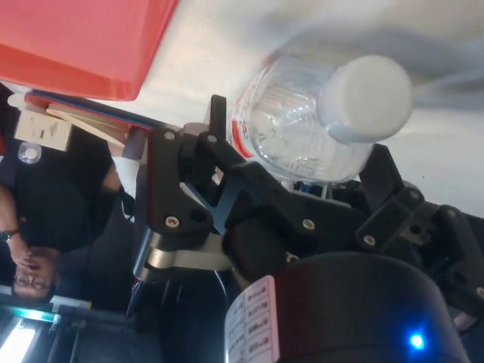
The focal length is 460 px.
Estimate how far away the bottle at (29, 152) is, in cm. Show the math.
Physical span ≈ 6.6 cm
Edges: (29, 142), (29, 164)
Span in the image = 164 - 142 = 22 px
Depth = focal length · physical span / span in the image = 460 · 6.6 / 22 = 138.0 cm
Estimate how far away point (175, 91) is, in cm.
41.3
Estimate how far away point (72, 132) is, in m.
1.422
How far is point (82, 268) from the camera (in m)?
3.827
